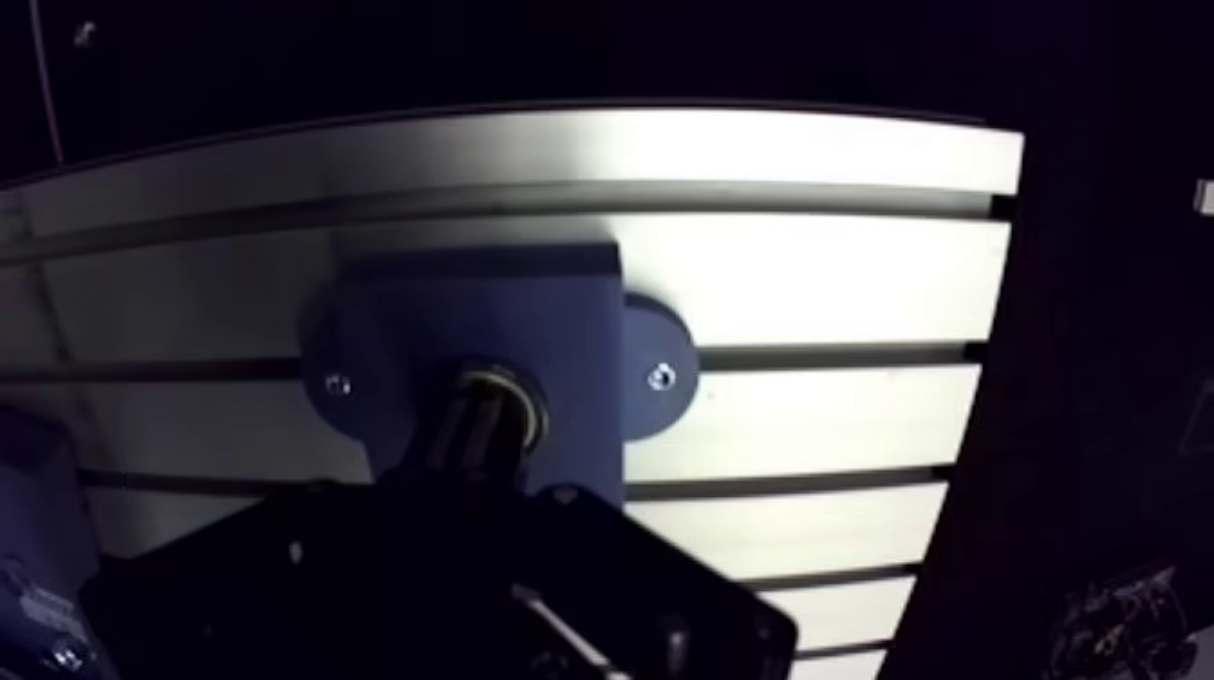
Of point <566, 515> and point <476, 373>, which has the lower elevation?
point <476, 373>

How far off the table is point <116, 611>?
120mm

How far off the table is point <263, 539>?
95mm

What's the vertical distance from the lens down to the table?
183mm

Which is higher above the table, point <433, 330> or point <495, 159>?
point <433, 330>

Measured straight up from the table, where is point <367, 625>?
120mm

